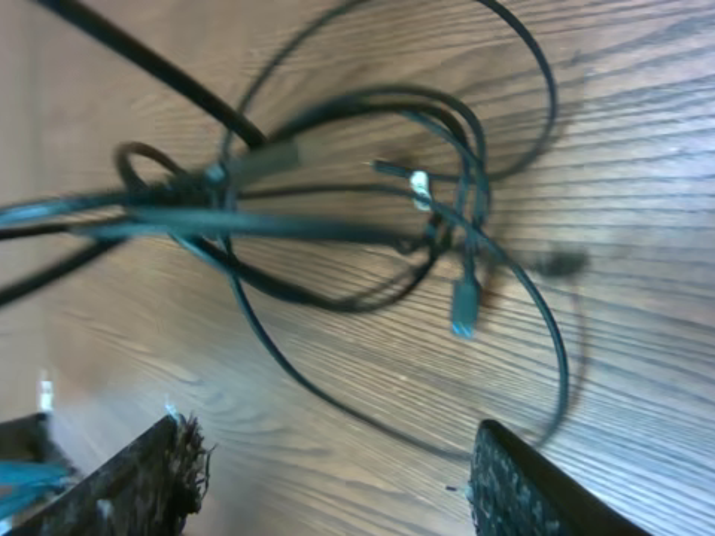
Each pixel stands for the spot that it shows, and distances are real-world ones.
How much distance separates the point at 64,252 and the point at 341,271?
1.866 feet

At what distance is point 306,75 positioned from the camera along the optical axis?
0.36 m

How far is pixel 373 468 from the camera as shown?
1.137 feet

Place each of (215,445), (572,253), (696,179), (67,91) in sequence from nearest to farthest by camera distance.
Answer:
(696,179) < (572,253) < (215,445) < (67,91)

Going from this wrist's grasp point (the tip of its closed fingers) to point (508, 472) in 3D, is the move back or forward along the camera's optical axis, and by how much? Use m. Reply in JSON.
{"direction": "back", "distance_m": 0.019}

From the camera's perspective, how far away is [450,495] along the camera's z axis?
30.7cm

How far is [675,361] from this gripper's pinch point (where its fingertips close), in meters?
0.20

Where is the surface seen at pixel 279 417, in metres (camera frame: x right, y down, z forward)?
(-0.067, 0.127, 0.410)

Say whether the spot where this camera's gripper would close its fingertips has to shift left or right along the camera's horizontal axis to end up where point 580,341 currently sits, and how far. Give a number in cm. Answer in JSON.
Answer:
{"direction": "right", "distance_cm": 11.7}

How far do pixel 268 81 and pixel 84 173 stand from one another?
0.39m

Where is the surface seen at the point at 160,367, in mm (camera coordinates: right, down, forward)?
(-223, 112, 539)

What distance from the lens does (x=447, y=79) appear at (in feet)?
0.93

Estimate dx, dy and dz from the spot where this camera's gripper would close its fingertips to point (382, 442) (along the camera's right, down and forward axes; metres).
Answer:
(0.021, 0.088, 0.244)

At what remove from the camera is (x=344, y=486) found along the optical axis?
0.37 metres

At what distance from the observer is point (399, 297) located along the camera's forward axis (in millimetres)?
319

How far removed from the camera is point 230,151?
16.69 inches

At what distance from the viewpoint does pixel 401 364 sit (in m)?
0.32

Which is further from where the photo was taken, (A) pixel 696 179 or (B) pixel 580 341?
(B) pixel 580 341

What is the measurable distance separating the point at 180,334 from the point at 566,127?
1.359ft

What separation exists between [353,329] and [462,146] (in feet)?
0.48

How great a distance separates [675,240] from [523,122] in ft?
0.30

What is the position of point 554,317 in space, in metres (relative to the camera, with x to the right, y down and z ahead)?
(0.103, 0.026, 0.256)

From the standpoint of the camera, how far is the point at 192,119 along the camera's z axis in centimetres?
45.7

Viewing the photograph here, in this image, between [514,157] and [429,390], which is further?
[429,390]

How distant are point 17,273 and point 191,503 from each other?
0.85 metres

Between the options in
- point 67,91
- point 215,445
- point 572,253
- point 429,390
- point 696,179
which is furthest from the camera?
point 67,91

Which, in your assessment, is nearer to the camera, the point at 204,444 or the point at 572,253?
the point at 572,253
